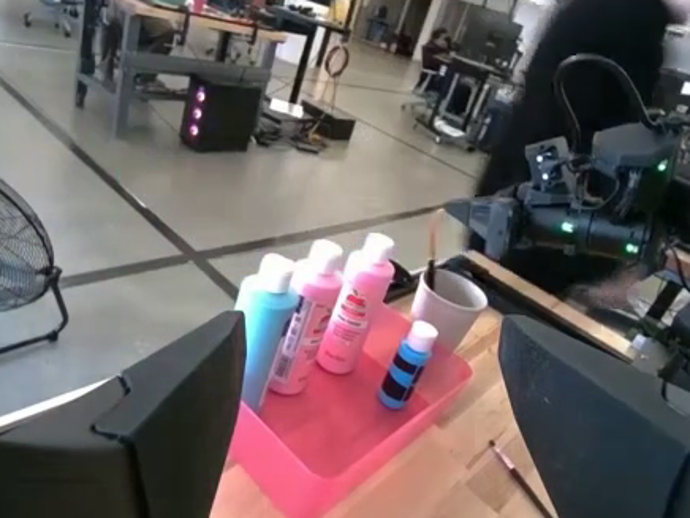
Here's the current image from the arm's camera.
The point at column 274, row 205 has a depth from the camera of 3.18 meters.
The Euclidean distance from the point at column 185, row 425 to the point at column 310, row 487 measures 0.33 meters.
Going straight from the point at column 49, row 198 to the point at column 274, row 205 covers 1.25 meters.
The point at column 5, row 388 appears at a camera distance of 1.40 meters.
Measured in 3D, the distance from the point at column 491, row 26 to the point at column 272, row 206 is 3.39 meters.
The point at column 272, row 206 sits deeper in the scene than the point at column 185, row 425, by 3.07 meters.
